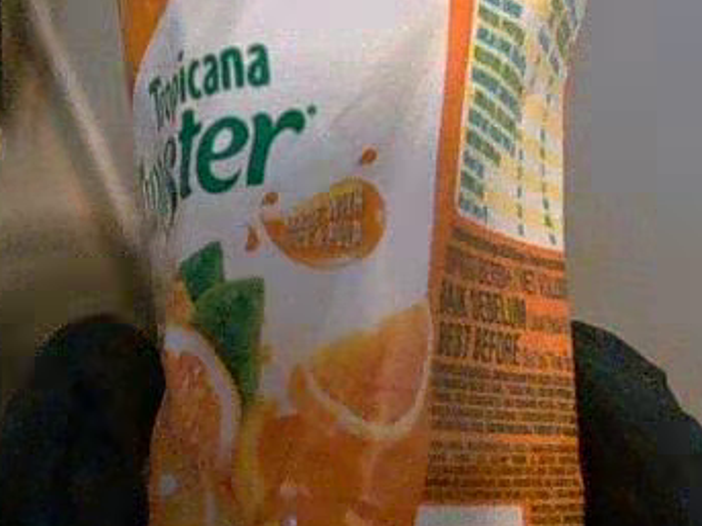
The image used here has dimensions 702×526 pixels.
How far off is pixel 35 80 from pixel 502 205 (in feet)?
2.75

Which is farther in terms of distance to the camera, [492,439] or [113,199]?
[113,199]

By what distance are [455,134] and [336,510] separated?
32 millimetres

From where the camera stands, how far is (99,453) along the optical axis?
0.225 feet

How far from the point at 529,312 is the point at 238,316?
26 mm

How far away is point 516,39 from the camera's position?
3.04 inches

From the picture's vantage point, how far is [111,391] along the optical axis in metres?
0.07

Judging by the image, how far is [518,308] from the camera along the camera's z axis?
74 mm

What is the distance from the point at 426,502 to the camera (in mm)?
65

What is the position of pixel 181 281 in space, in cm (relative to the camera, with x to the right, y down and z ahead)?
(-1.5, 0.2, 7.2)

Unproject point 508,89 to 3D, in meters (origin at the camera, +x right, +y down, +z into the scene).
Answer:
(0.014, -0.015, 0.076)

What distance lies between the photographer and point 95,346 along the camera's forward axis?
0.08 metres

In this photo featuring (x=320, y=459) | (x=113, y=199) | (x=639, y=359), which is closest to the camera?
(x=320, y=459)

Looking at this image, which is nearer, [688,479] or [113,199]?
[688,479]

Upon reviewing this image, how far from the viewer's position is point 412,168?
0.07 meters

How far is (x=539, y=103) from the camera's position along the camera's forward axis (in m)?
0.08

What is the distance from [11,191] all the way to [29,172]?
0.03 metres

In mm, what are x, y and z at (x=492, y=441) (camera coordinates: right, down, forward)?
(11, 15, 70)

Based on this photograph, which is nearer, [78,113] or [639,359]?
[639,359]

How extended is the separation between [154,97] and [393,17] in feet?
0.08

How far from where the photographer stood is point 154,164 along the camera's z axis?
77mm

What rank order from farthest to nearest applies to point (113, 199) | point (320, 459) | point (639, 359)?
point (113, 199), point (639, 359), point (320, 459)
